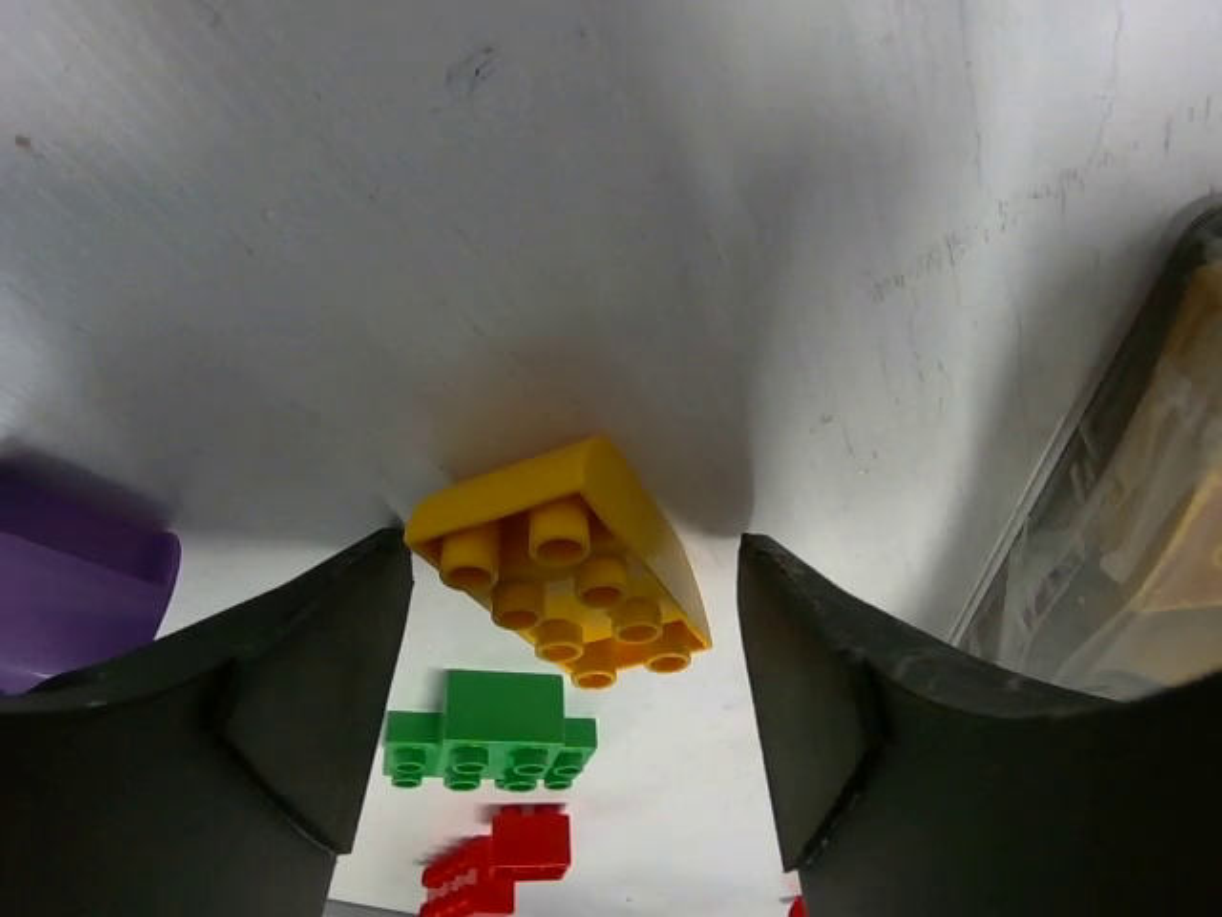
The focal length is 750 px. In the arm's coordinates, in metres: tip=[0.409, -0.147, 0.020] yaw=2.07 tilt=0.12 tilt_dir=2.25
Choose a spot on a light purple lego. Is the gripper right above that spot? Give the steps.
Light purple lego: pixel (77, 574)
Spot straight below the gripper: (569, 550)
Gap right in the image ≈ -0.078 m
Gap up in the image ≈ 0.024 m (as if seen from straight overhead; perspective puts the point's pixel below the landing spot)
Image right, in the arm's axes = (cos(yaw), sin(yaw)) = (cos(2.07), sin(2.07)) = (-0.479, 0.878)
Image up, in the arm's axes = (-sin(yaw), cos(yaw)) = (-0.878, -0.479)
Move = gap right × image right + gap up × image up = -0.078 × (-0.479, 0.878) + 0.024 × (-0.878, -0.479) = (0.016, -0.080) m
Goal = tip + move = (0.409, -0.147) + (0.016, -0.080) = (0.425, -0.227) m
Distance to move = √(0.016² + (-0.080)²) = 0.082 m
Lined up (within 0.02 m)? 0.082 ≥ 0.02, so no
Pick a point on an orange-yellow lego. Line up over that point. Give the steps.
Orange-yellow lego: pixel (569, 574)
Spot straight below the gripper: (569, 550)
Gap right in the image ≈ -0.001 m
Gap up in the image ≈ 0.015 m (as if seen from straight overhead; perspective puts the point's pixel below the landing spot)
Image right, in the arm's axes = (cos(yaw), sin(yaw)) = (cos(2.07), sin(2.07)) = (-0.479, 0.878)
Image up, in the arm's axes = (-sin(yaw), cos(yaw)) = (-0.878, -0.479)
Move = gap right × image right + gap up × image up = -0.001 × (-0.479, 0.878) + 0.015 × (-0.878, -0.479) = (-0.013, -0.008) m
Goal = tip + move = (0.409, -0.147) + (-0.013, -0.008) = (0.396, -0.155) m
Distance to move = √((-0.013)² + (-0.008)²) = 0.015 m
Lined up before moving (within 0.02 m)? 0.015 < 0.02, so yes
